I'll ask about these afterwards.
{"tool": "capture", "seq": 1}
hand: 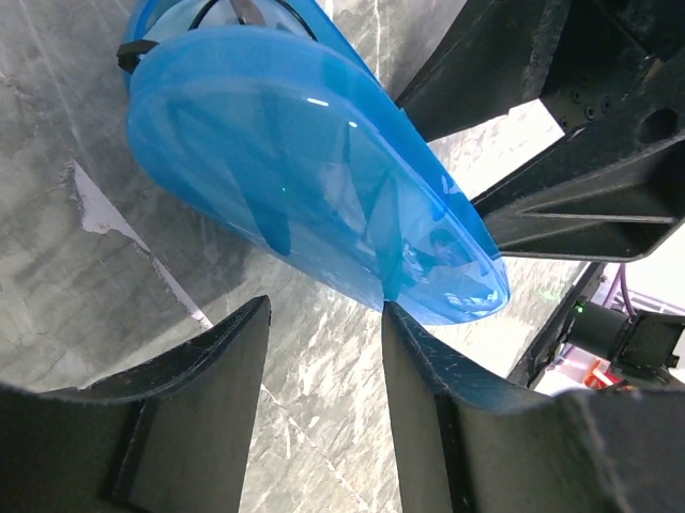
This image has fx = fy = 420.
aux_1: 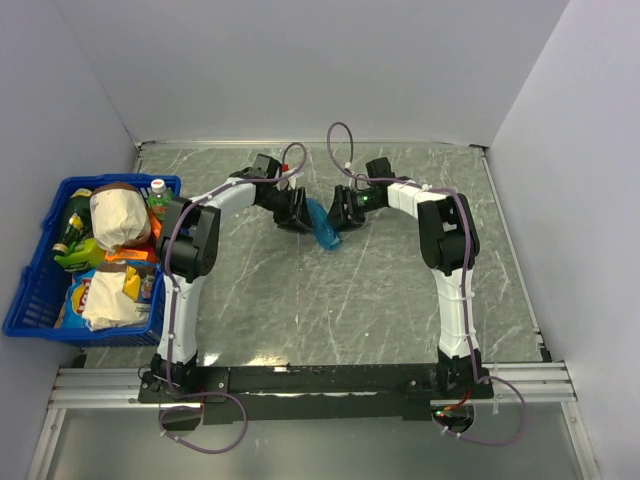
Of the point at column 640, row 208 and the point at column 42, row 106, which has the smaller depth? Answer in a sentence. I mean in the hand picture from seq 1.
That's the point at column 42, row 106.
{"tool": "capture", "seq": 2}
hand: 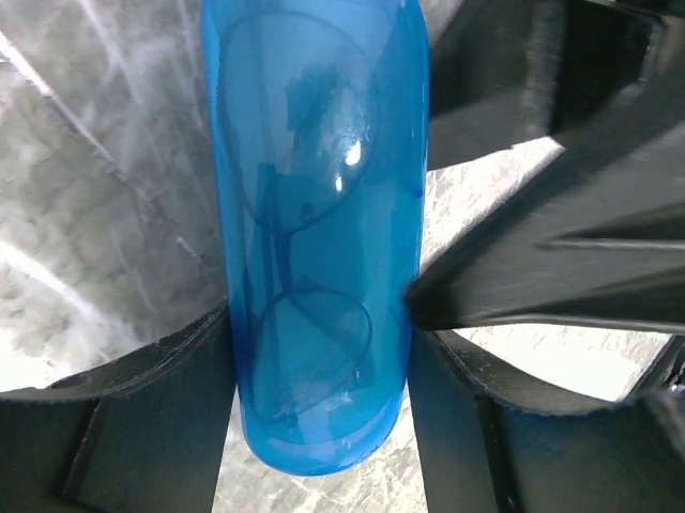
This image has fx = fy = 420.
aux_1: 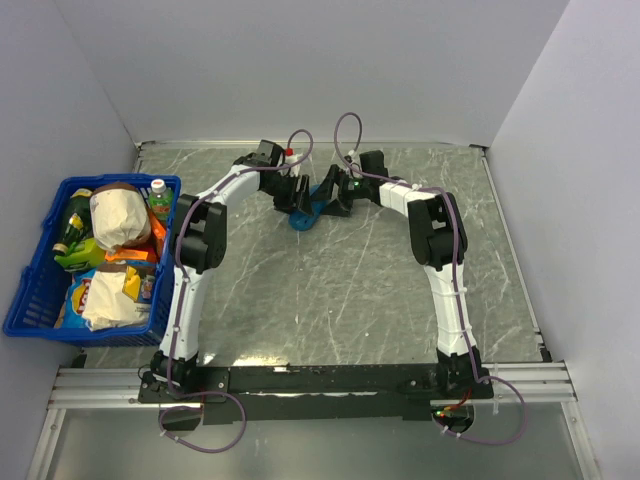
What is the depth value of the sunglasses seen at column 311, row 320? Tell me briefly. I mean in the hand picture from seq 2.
About 115 millimeters from the camera.
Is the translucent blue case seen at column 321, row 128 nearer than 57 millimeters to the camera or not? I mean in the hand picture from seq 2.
no
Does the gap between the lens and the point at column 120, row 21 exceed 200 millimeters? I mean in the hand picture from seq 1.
no
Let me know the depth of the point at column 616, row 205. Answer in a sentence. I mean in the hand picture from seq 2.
It's 80 millimeters away.
